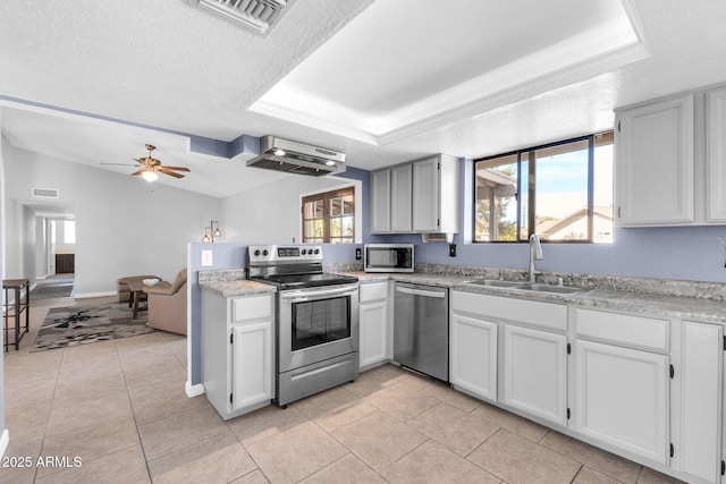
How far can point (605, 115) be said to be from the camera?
2.25 m

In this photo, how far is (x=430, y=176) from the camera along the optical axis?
10.9 feet

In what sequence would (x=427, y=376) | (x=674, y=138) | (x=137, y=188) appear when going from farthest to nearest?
(x=137, y=188), (x=427, y=376), (x=674, y=138)

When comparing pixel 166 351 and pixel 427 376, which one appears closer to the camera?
pixel 427 376

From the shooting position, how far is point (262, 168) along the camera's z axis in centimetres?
306

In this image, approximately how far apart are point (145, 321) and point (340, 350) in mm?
3858

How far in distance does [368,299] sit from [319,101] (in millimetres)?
1824

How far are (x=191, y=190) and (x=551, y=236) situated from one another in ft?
28.0

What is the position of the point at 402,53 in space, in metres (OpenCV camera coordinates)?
(0.24, -1.14, 1.95)

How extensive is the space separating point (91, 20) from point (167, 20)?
32cm

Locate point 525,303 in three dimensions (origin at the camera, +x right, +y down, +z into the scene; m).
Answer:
(1.14, 0.43, 2.25)

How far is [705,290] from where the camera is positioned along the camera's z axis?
2033 millimetres

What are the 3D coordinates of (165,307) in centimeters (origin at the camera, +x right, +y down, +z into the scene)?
(-266, 88, 431)

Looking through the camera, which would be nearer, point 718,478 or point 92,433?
point 718,478

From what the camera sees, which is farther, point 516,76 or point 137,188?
point 137,188

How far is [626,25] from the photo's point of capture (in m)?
1.61

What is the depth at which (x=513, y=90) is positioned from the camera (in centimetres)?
201

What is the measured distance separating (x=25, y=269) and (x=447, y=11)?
9.97 metres

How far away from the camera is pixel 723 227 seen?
2000 millimetres

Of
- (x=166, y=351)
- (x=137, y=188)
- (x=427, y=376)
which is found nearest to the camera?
(x=427, y=376)

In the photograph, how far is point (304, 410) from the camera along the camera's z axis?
8.02 feet

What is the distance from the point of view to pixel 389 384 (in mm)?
2893

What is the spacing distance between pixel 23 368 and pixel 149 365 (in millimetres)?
1135
